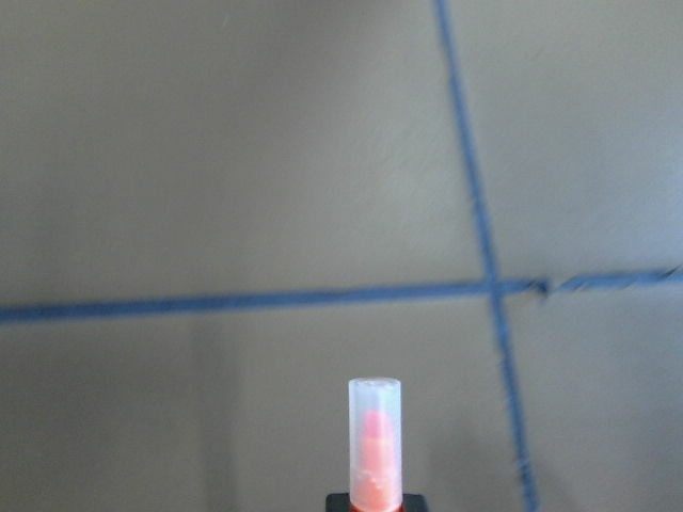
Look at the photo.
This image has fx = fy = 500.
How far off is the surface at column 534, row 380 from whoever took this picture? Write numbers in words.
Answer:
twenty-nine centimetres
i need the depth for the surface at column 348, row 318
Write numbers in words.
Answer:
twenty-nine centimetres
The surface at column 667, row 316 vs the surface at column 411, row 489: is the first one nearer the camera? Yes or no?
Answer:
no
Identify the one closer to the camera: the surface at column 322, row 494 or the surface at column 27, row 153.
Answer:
the surface at column 322, row 494
